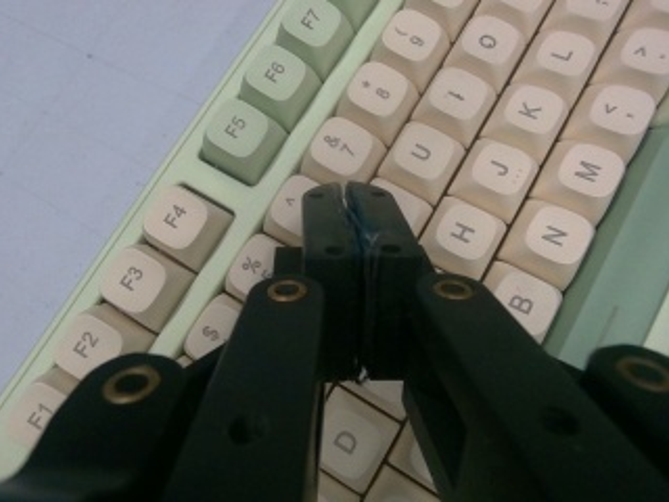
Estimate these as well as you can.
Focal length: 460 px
Pick the farther one: the point at <356, 339> or the long green spacebar at pixel <644, 224>.
Answer:
the long green spacebar at pixel <644, 224>
Are the camera and the point at <228, 170> separated by more than 20 centimeters?
Answer:
no
Depth estimate for the point at <136, 210>, please. No need to be exact.
Answer:
13 centimeters
How far away from the viewer does the point at <44, 400> sit? No need to be exact.
Answer:
11 centimeters
Camera-wise, the point at <44, 480> or the point at <642, 34>, which is closer?
Answer:
the point at <44, 480>
What is the depth value of the point at <7, 434>? No need to be exact.
Answer:
11 centimeters
